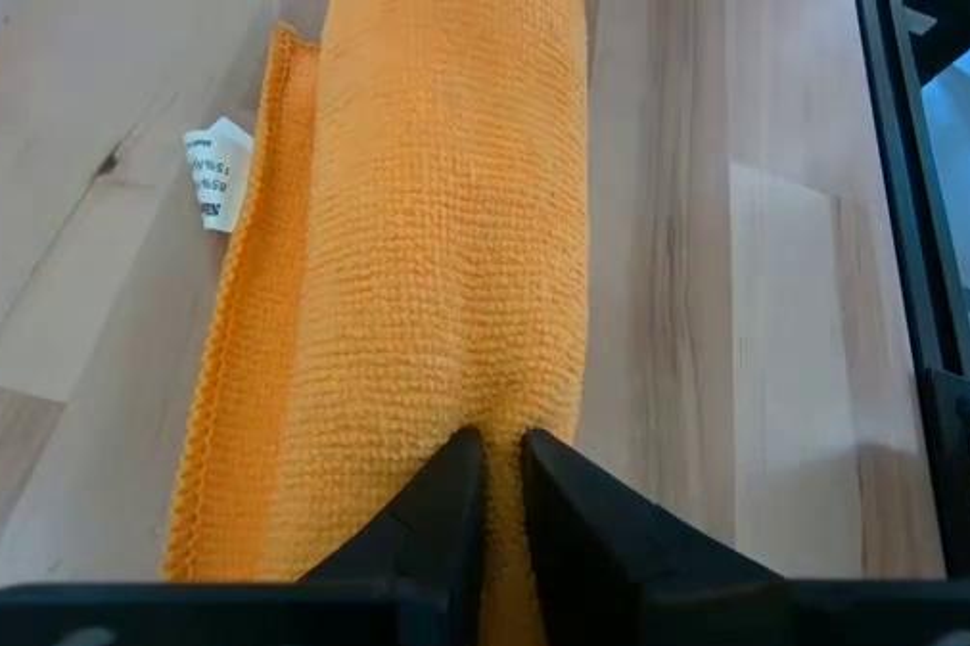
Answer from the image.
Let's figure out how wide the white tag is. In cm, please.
The breadth of the white tag is about 1.0 cm.
